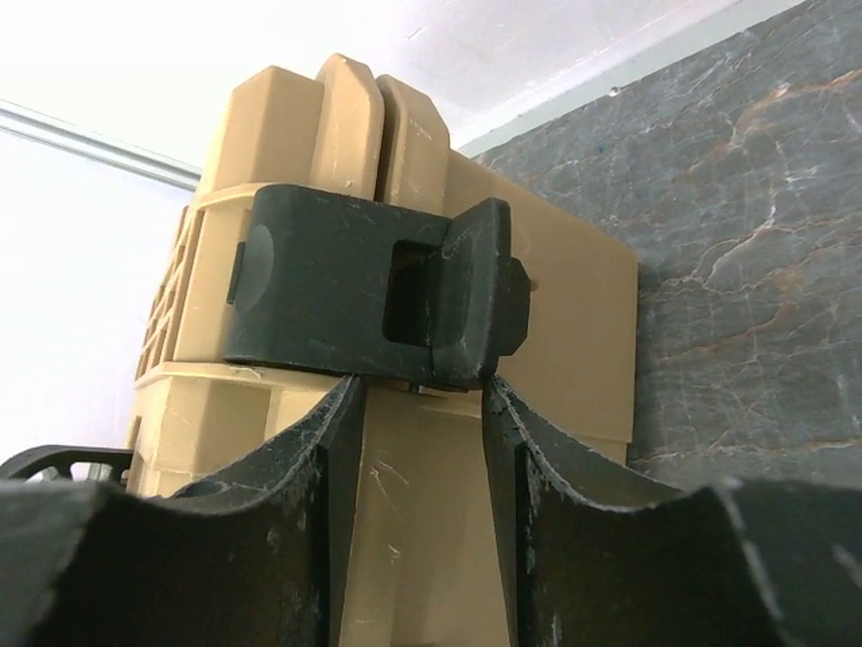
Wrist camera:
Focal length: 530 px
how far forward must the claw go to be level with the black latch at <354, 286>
2.6cm.

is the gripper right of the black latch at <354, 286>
Yep.

